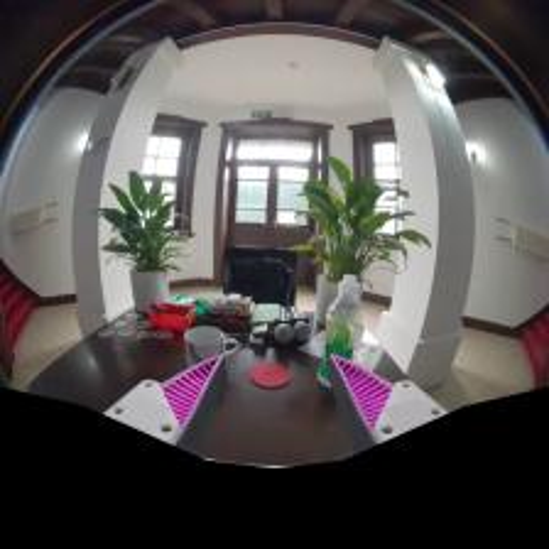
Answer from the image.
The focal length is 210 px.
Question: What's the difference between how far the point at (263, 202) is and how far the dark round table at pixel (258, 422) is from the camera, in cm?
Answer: Estimated 315.4 centimeters.

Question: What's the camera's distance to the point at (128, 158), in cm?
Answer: About 109.4 centimeters.

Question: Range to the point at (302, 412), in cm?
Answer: Close to 32.9 centimeters.

